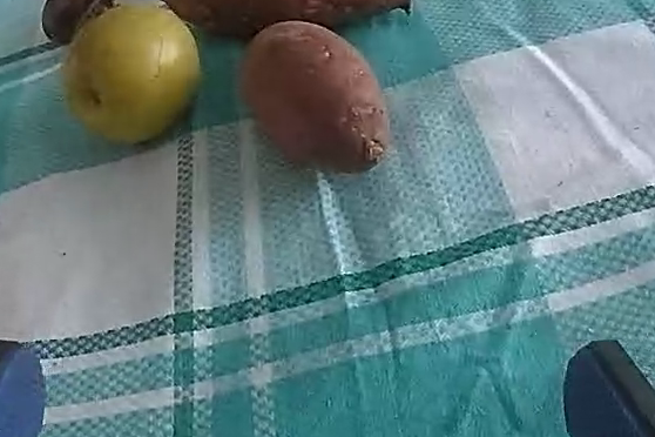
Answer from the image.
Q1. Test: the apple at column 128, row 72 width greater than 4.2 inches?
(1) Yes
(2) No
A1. 2

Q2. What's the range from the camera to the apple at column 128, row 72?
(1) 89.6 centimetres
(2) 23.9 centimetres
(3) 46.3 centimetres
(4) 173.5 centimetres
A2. 2

